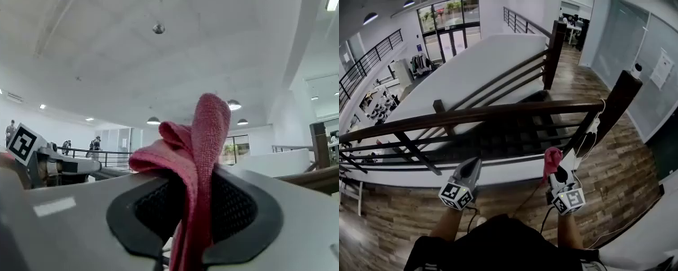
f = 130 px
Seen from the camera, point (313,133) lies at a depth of 0.9 m.
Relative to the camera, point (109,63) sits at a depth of 3.3 m.
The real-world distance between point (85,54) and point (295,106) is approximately 4.9 m.
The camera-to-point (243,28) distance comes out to 1.9 m.
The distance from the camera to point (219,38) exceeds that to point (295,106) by 0.5 m.
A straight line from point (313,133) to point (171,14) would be 2.9 m long.
